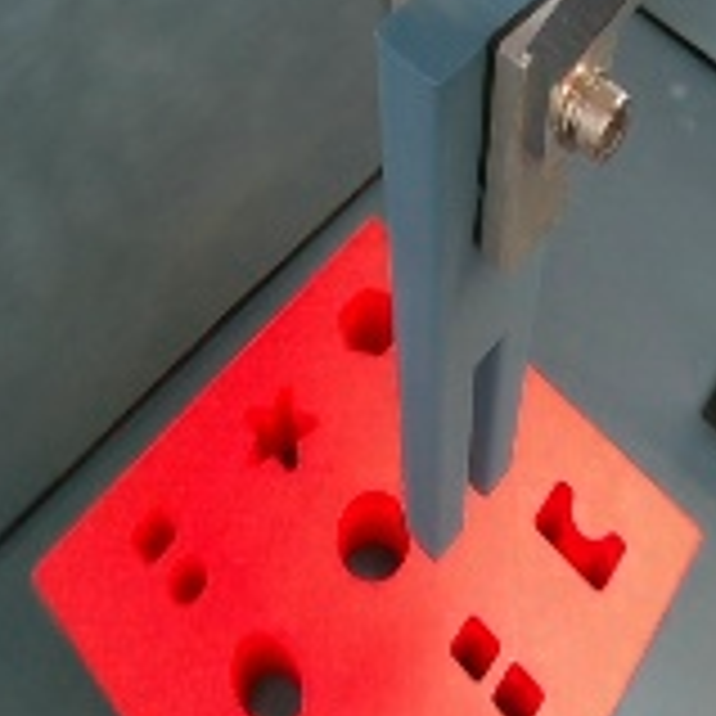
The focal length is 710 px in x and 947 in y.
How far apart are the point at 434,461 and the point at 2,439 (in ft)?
0.953

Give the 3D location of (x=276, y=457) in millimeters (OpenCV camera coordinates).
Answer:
(-43, 40, 394)

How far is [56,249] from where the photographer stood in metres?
0.396

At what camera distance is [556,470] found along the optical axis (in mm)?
354

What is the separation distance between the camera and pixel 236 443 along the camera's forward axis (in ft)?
1.200

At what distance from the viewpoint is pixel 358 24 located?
48.0 centimetres

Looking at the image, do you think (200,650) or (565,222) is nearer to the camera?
(200,650)

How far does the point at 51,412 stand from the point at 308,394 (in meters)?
0.143

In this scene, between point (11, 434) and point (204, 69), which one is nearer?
point (11, 434)

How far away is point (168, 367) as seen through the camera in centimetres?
43.6

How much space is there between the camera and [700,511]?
1.290 feet

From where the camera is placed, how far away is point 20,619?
0.384m

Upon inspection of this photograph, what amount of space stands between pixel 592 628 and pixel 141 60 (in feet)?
1.089

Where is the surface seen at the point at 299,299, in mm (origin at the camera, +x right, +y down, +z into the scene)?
(-32, -25, 402)

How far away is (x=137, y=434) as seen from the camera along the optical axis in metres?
0.425

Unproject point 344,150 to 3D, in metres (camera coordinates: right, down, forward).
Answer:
(-0.008, -0.107, 0.486)

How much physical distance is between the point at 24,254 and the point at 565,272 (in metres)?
0.325

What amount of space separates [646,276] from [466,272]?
361 millimetres

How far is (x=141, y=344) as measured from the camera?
42.6cm

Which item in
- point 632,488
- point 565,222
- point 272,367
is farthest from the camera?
point 565,222

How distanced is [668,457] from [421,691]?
19.6 cm

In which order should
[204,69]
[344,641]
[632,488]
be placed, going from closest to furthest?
[344,641], [632,488], [204,69]
